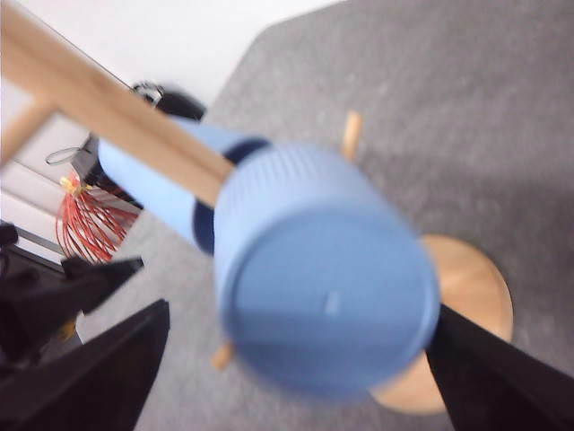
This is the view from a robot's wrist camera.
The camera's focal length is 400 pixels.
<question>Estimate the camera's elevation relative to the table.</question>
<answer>Approximately 12.5 inches</answer>
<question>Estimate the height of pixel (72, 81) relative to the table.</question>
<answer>Approximately 11.9 inches</answer>
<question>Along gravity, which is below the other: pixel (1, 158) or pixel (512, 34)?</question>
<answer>Pixel (512, 34)</answer>
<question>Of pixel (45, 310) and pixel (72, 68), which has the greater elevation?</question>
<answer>Pixel (72, 68)</answer>
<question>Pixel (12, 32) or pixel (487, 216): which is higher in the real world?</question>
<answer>Pixel (12, 32)</answer>
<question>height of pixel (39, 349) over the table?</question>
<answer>Approximately 8.4 inches</answer>
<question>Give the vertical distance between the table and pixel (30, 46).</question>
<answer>Approximately 12.6 inches</answer>
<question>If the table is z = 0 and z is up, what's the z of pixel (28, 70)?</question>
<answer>Approximately 12.4 inches</answer>
